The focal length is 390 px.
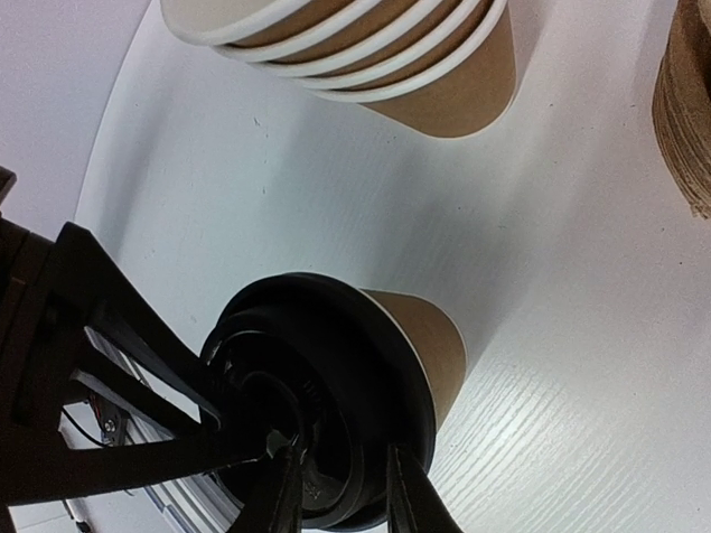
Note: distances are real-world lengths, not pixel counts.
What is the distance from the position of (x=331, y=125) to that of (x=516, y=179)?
11.4 centimetres

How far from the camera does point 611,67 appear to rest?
0.460 ft

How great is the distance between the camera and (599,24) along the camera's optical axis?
0.460 ft

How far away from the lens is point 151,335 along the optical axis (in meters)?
0.09

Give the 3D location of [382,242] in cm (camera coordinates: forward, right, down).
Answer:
(20.6, 1.4, -1.3)

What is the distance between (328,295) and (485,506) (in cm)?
16.1

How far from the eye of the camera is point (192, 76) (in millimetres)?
302

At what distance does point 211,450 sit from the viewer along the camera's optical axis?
87 mm

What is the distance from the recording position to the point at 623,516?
0.437 ft

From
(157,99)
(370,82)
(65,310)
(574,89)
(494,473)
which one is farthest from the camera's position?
(157,99)

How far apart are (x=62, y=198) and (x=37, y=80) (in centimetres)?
17.3

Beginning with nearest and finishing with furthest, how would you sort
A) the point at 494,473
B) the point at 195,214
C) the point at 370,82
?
the point at 370,82, the point at 494,473, the point at 195,214

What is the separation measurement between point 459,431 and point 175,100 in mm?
357

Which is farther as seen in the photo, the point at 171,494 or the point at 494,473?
the point at 171,494

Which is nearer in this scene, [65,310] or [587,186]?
[65,310]

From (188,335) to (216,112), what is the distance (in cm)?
18.5

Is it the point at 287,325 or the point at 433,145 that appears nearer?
the point at 287,325

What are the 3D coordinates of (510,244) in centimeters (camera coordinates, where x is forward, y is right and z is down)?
(17.1, 7.3, -1.0)

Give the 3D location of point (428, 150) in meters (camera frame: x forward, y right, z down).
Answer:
(0.192, 0.038, -0.060)

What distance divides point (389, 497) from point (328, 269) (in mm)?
150

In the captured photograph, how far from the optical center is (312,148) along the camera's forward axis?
0.23 metres

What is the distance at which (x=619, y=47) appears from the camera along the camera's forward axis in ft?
0.45

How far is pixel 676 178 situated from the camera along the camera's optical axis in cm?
9.8
